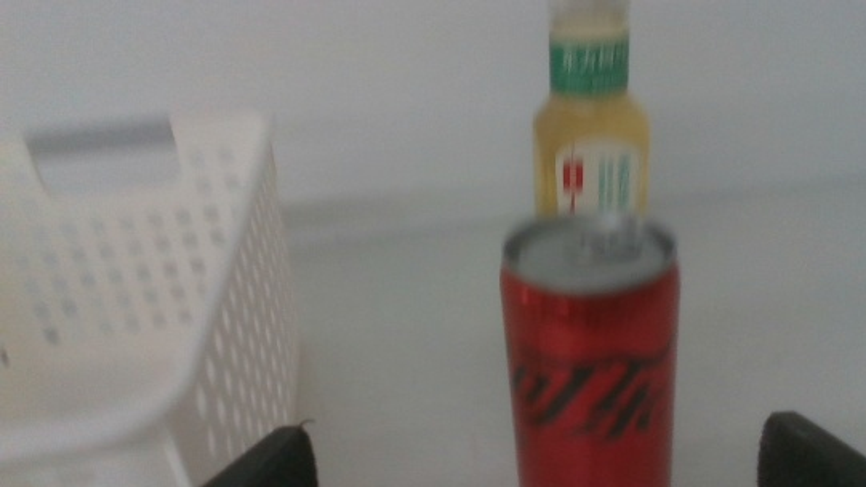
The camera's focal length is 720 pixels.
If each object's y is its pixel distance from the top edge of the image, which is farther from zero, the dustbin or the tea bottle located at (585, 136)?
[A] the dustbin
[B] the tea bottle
A
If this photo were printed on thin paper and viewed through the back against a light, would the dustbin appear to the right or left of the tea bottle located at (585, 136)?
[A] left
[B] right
B
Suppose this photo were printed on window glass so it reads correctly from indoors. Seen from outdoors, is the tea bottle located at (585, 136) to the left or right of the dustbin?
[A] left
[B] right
A
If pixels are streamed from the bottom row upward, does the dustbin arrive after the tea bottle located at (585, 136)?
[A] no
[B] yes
A
